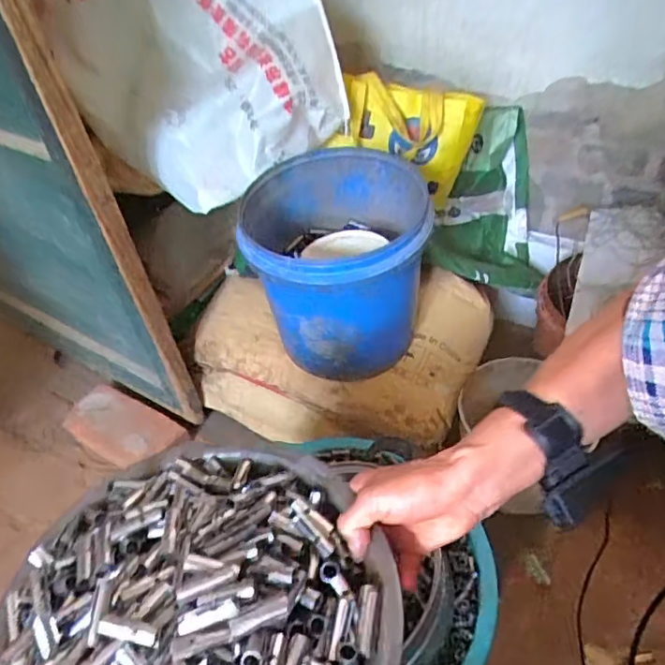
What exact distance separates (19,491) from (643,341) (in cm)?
108.3

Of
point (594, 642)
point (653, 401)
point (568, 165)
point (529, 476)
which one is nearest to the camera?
point (653, 401)

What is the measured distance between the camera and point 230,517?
1.360 ft

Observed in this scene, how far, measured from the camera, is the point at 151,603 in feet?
1.180

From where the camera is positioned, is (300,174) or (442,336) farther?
(442,336)

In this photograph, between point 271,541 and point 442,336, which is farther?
point 442,336

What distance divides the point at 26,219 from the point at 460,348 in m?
0.784

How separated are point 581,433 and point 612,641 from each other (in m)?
0.543

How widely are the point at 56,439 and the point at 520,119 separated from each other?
3.913 feet

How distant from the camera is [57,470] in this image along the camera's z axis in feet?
3.482

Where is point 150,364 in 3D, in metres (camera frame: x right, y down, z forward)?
(-0.337, 0.060, 1.011)

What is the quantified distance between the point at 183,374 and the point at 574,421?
2.422 ft

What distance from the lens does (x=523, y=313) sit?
1165 millimetres

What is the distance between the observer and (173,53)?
0.875m

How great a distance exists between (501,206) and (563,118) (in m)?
0.225

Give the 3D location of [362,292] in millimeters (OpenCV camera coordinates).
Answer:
(39, -53, 727)

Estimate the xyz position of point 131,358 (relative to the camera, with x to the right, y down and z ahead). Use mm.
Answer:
(-385, 49, 1047)

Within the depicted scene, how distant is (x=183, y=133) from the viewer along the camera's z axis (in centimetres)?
77.6

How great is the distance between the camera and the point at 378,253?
0.682 m

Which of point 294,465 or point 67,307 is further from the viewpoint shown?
point 67,307

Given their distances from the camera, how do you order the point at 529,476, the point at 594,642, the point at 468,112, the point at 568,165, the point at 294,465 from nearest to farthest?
the point at 529,476
the point at 294,465
the point at 594,642
the point at 468,112
the point at 568,165

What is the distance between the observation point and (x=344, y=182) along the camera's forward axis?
35.54 inches

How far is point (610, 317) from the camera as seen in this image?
0.440 meters
